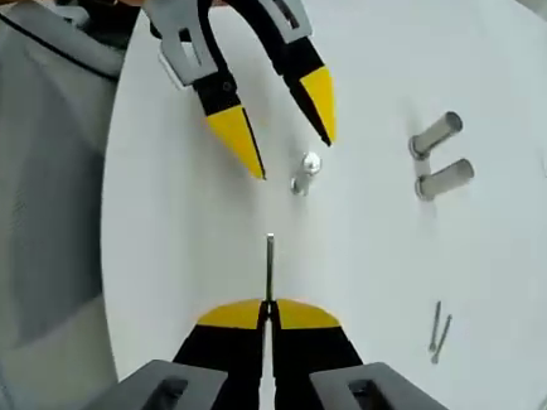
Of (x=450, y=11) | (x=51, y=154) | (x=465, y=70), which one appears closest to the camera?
(x=51, y=154)

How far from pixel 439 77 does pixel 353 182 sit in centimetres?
18.6

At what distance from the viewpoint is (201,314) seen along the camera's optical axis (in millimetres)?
205

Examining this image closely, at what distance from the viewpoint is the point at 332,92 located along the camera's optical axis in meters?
0.150

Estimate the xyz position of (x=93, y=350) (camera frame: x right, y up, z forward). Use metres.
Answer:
(-0.185, -0.159, 0.205)

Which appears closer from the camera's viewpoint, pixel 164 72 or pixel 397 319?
pixel 397 319

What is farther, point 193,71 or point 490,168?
point 490,168

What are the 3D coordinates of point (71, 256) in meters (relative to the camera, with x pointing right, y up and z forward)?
(-0.204, -0.058, 0.212)

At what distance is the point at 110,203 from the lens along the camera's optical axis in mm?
219

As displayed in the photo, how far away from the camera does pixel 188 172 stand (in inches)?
8.87

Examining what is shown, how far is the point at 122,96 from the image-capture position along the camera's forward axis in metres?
0.238

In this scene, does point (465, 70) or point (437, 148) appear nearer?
point (437, 148)

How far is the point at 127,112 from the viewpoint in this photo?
0.235m

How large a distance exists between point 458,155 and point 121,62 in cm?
40.1

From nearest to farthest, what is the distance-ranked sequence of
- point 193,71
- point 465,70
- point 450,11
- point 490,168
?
point 193,71 → point 490,168 → point 465,70 → point 450,11

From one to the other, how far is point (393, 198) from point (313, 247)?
8.6 cm

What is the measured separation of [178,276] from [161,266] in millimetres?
17

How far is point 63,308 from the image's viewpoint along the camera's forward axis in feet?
0.625

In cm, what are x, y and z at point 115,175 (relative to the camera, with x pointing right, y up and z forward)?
(-15.1, 2.5, 22.3)

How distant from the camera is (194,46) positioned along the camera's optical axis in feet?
0.407

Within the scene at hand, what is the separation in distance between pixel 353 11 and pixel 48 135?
37.7 centimetres

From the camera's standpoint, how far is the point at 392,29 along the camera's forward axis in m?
0.261

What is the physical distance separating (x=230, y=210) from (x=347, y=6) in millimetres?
293
